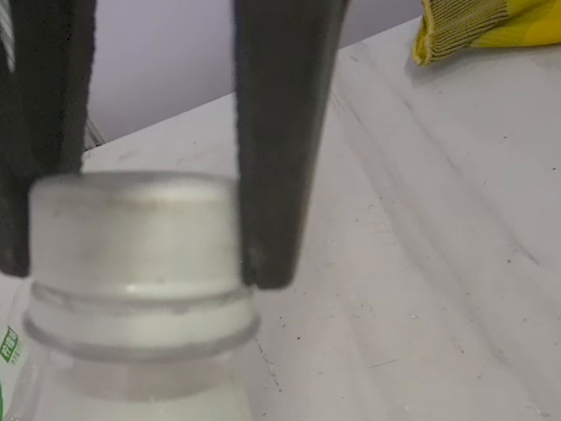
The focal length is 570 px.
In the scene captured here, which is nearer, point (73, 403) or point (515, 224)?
point (73, 403)

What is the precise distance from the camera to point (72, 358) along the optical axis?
0.067m

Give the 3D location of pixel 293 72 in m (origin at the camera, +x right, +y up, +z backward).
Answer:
(0.000, 0.013, -0.062)

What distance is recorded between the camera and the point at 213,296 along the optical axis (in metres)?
0.069

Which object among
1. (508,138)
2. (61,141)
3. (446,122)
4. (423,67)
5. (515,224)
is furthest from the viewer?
(423,67)

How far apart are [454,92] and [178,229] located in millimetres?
415

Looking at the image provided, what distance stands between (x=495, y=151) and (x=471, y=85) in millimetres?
80

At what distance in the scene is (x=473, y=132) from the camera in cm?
40.9

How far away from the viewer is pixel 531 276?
0.303 meters

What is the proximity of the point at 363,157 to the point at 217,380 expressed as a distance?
379 millimetres

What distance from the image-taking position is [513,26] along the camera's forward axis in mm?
459

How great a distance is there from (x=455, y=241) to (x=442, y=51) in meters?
0.177

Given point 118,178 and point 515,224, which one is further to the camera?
point 515,224

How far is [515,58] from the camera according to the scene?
1.491ft

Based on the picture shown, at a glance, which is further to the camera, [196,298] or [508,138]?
[508,138]

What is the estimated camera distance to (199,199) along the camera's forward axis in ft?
0.223

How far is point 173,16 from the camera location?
0.681 meters

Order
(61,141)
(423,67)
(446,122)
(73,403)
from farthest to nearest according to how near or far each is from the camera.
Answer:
(423,67) → (446,122) → (61,141) → (73,403)

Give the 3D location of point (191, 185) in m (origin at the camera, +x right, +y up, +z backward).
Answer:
(-0.011, 0.003, -0.068)

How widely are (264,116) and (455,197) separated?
32.0cm

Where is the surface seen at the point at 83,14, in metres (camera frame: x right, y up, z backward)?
(-0.033, 0.030, -0.094)

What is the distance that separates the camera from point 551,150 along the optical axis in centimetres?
36.7

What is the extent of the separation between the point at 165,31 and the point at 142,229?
2.196ft
